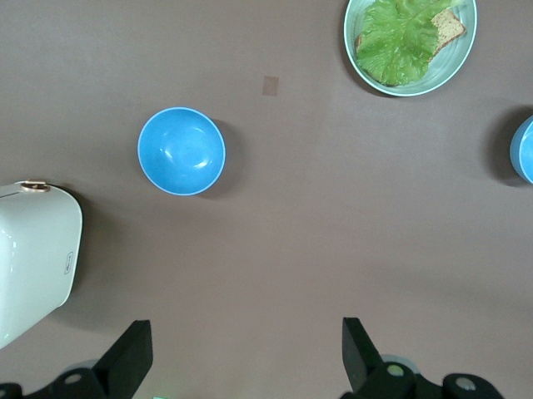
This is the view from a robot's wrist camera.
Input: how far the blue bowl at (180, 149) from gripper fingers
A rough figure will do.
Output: 43 cm
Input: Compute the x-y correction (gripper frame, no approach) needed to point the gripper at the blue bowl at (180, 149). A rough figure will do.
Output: left by 14 cm, up by 12 cm
